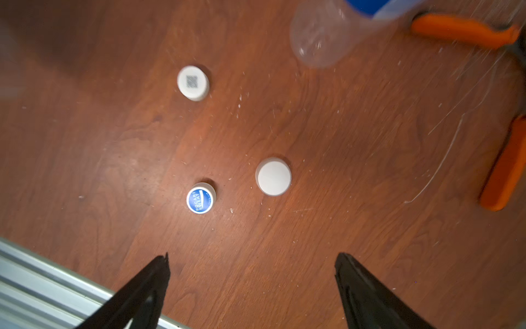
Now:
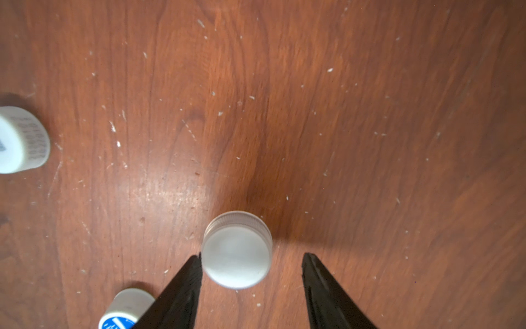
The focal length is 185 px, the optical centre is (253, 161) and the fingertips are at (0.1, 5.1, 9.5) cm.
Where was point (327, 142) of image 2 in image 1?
[328, 141]
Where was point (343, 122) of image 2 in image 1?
[336, 135]
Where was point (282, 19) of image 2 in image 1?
[326, 85]
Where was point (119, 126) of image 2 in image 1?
[243, 98]
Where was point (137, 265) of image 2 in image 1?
[216, 170]
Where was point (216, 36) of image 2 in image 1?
[299, 80]
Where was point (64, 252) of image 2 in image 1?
[180, 149]
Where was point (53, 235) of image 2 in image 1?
[180, 137]
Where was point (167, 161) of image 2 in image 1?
[257, 122]
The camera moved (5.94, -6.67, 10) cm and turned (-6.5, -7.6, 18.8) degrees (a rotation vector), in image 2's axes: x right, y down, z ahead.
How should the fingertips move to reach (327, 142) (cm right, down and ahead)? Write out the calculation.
Match in image 1: (328, 141)
Lens distortion: small
With the camera's turn undone = (328, 141) rotated by (6.5, 7.6, -18.8) degrees = (345, 88)
Parallax in y = 88 − 142 = -54 px
Pixels from centre = 88 − 161 = -73 px
Depth = (focal length × move down − pixels from centre × move ahead) / parallax = (185 × (-6.67) − (-73) × 10) / (-54) = (-1233.95 − (-730)) / (-54) = -503.95 / (-54) = 9.3 cm
Right of the camera = (x − centre x) × depth / focal length = (327 − 253) × 9.3 / 185 = 3.7 cm
Down from the camera = (y − centre y) × depth / focal length = (142 − 161) × 9.3 / 185 = -1.0 cm
From the fingertips = (right, down, depth) − fingertips = (3.7, -1.0, 9.3) − (0.1, 5.1, 9.5) = (3.6, -6.1, -0.2) cm
Is that point where the fingertips would close? no
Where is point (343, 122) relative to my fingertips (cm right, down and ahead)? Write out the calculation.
Match in image 1: (336, 135)
Lens distortion: small
With the camera's turn undone = (336, 135) rotated by (6.5, 7.6, -18.8) degrees = (352, 78)
Parallax in y = 78 − 122 = -44 px
Pixels from centre = 78 − 161 = -83 px
Depth = (focal length × move down − pixels from centre × move ahead) / parallax = (185 × (-6.67) − (-83) × 10) / (-44) = (-1233.95 − (-830)) / (-44) = -403.95 / (-44) = 9.2 cm
Right of the camera = (x − centre x) × depth / focal length = (343 − 253) × 9.2 / 185 = 4.5 cm
Down from the camera = (y − centre y) × depth / focal length = (122 − 161) × 9.2 / 185 = -1.9 cm
From the fingertips = (right, down, depth) − fingertips = (4.5, -1.9, 9.2) − (0.1, 5.1, 9.5) = (4.4, -7.0, -0.3) cm
Is that point where the fingertips would close? no
